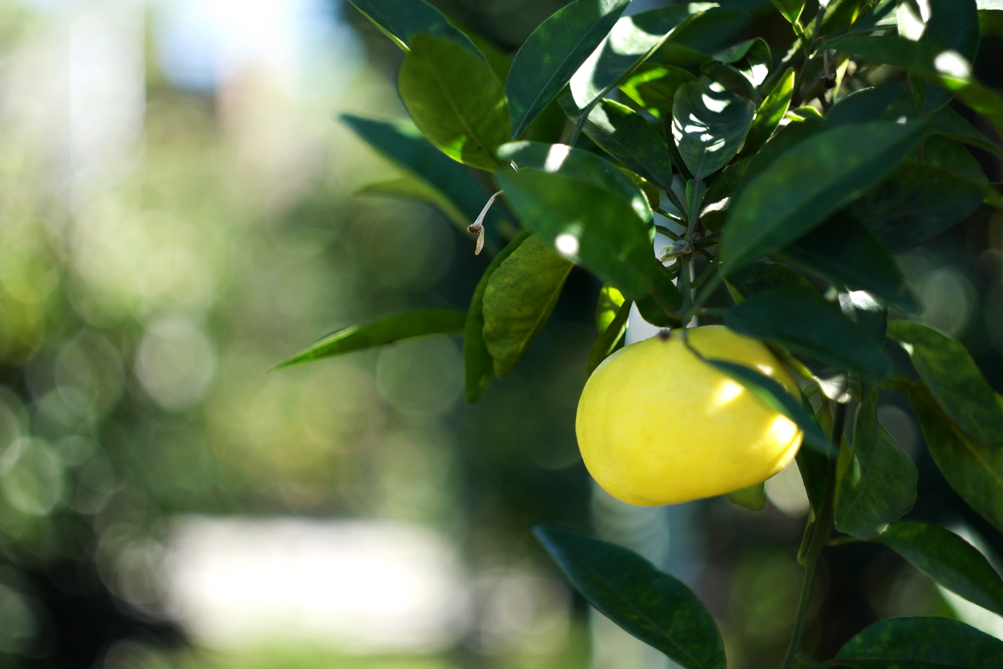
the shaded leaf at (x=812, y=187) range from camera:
0.261 m
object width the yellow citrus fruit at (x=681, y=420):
0.079 m
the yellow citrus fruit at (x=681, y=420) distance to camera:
0.310 m
